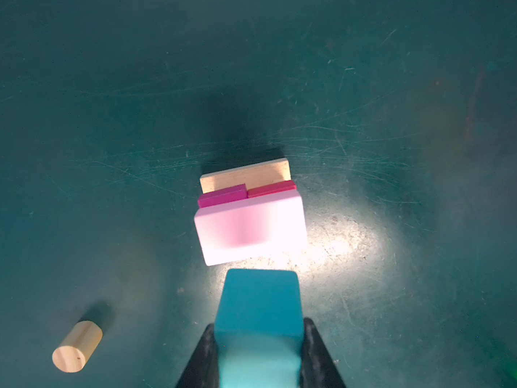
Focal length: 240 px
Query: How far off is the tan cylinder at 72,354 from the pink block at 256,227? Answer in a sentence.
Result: The distance is about 22.9 cm.
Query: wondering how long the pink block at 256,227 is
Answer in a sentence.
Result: It comes to about 6.0 cm.
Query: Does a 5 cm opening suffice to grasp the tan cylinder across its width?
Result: Yes.
